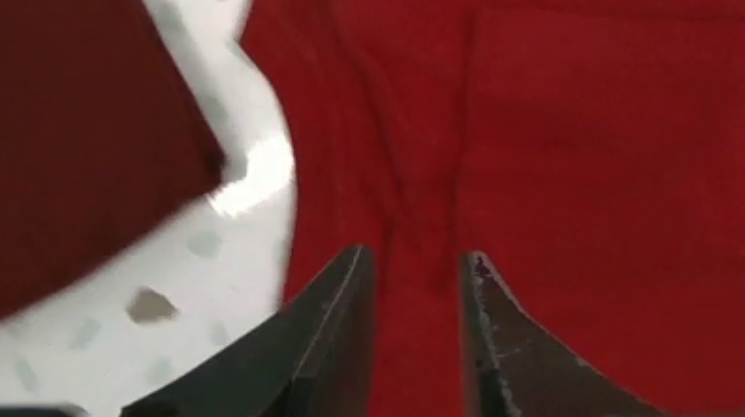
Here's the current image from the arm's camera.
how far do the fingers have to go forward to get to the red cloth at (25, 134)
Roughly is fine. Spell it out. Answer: Ten centimetres.
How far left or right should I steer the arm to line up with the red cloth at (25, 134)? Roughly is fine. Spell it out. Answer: Fifteen centimetres to the left.
